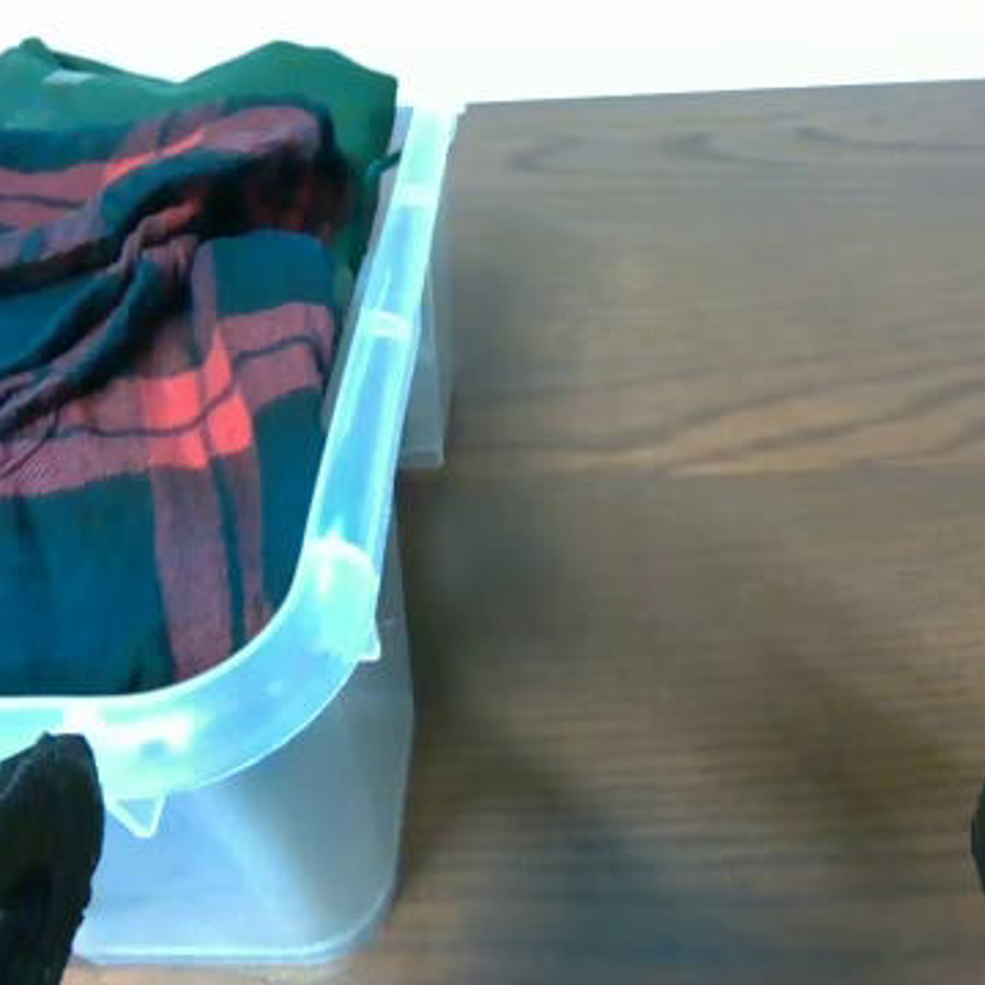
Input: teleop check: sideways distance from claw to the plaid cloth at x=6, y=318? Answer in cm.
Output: Around 11cm left.
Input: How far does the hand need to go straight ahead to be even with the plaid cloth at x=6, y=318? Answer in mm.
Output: 114mm along the approach axis.
